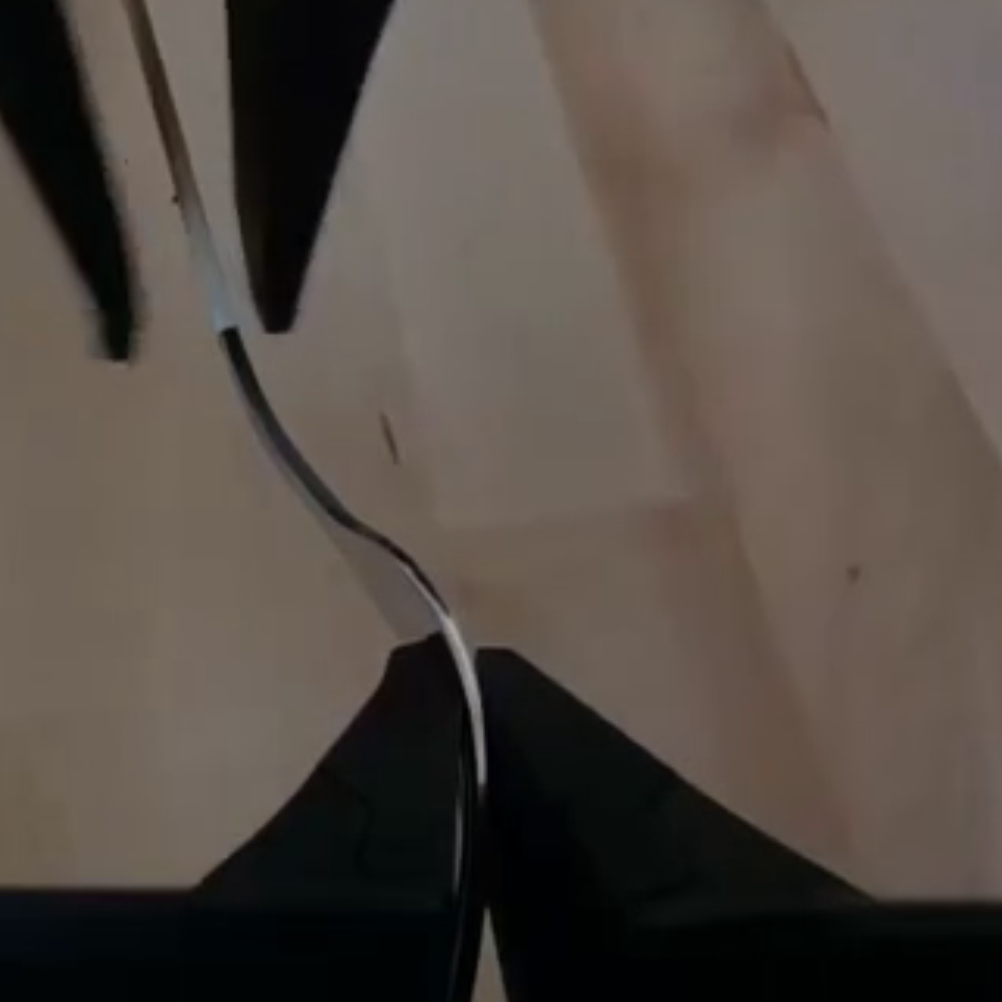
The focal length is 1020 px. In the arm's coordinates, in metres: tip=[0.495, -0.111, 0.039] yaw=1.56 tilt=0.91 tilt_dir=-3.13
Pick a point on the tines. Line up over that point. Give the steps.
Tines: at (466, 685)
Where the gripper would land: (468, 809)
Offset right in the image ≈ -0.001 m
Offset up in the image ≈ -0.004 m
Image right, in the arm's axes = (cos(yaw), sin(yaw)) = (cos(1.56), sin(1.56)) = (0.011, 1.000)
Image up, in the arm's axes = (-sin(yaw), cos(yaw)) = (-1.000, 0.011)
Move = offset right · image right + offset up · image up = -0.001 · (0.011, 1.000) + (-0.004) · (-1.000, 0.011) = (0.004, -0.001) m
Goal = tip + move = (0.495, -0.111) + (0.004, -0.001) = (0.499, -0.112) m
Length of the move = √(0.004² + (-0.001)²) = 0.004 m
Lined up before moving (within 0.02 m)? 0.004 < 0.02, so yes
